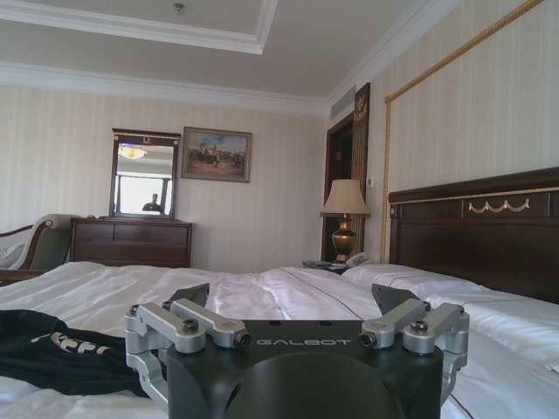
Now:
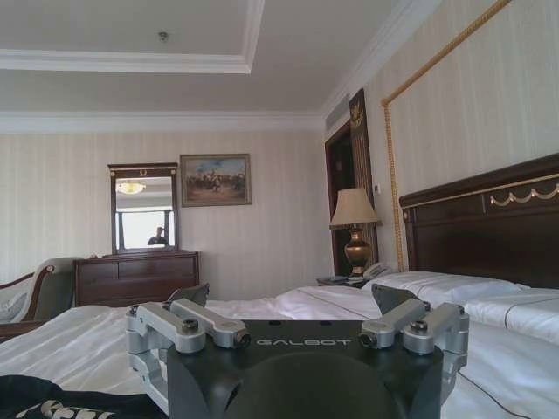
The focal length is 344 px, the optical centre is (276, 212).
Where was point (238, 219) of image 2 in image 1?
[234, 196]
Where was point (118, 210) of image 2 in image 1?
[118, 173]
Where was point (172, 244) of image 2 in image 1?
[167, 213]
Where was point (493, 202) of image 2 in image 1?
[470, 208]
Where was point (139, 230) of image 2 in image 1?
[136, 195]
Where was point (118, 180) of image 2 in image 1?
[121, 144]
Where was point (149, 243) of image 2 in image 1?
[145, 208]
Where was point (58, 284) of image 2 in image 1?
[55, 238]
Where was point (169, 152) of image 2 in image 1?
[173, 122]
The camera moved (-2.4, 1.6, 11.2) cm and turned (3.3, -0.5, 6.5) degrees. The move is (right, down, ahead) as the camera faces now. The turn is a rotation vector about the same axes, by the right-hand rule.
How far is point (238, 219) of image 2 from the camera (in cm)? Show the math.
Match in image 1: (234, 196)
Lens distortion: small
With the camera's turn undone = (234, 196) rotated by (-3.3, 0.5, -6.5) degrees = (237, 220)
Disparity in x = 237 - 238 = -1 px, too small to triangulate
Depth by eye ≈ 394.2 cm
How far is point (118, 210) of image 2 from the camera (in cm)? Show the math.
Match in image 1: (118, 173)
Lens distortion: small
With the camera's turn undone = (118, 173) rotated by (-3.3, 0.5, -6.5) degrees = (120, 211)
Disparity in x = 120 - 118 = 2 px, too small to triangulate
Depth by eye ≈ 369.6 cm
